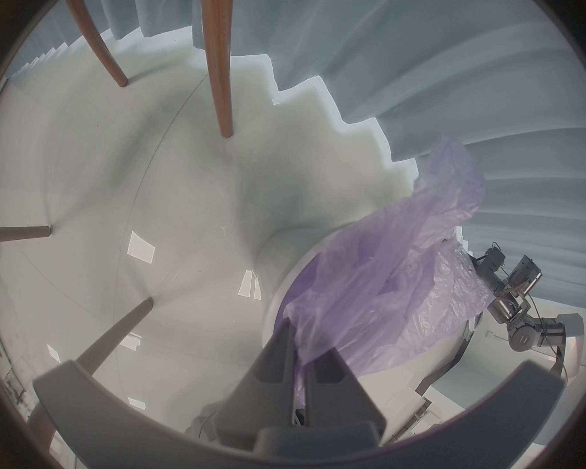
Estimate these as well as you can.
| d(the surface at (380, 173), the surface at (225, 300)) | 21.8 in |
| d(the surface at (329, 138), the surface at (350, 187)) | 5.6 in |
| d(the surface at (208, 331), the surface at (326, 99)) | 26.5 in |
| measured depth of the surface at (329, 138) | 15.5 in |
| depth order the surface at (350, 187) vs the surface at (174, 283) - farther | the surface at (350, 187) |
| distance from camera to the surface at (380, 173) | 18.1 in |
| the surface at (326, 99) depth (from camera) | 14.7 in |
| the surface at (208, 331) camera range | 13.1 in |
